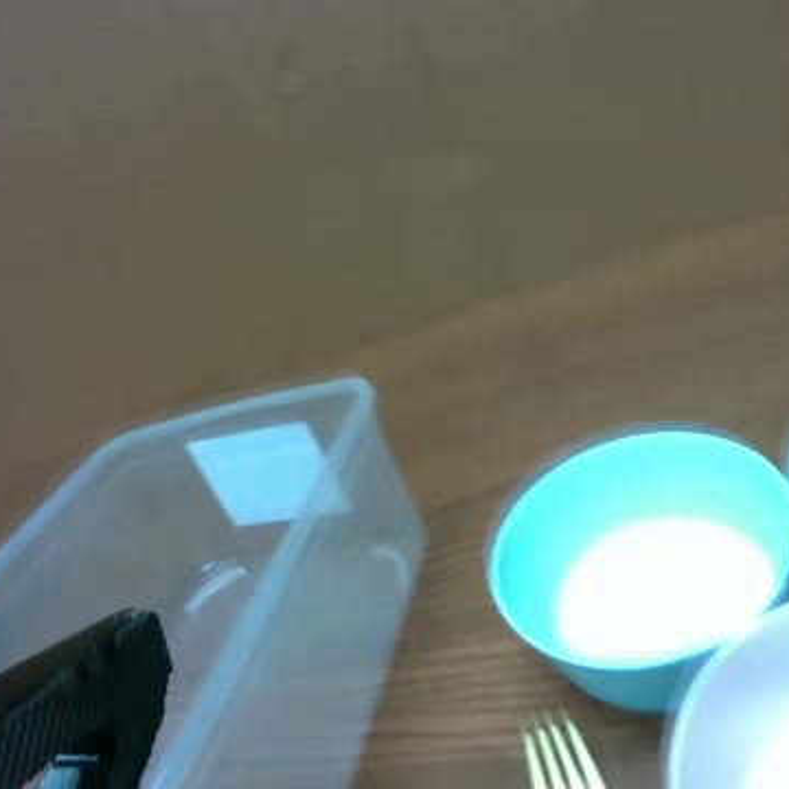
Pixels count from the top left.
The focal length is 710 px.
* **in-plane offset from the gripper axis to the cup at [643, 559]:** 6.7 centimetres to the right, 13.2 centimetres down
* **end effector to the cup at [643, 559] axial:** 19.0 centimetres
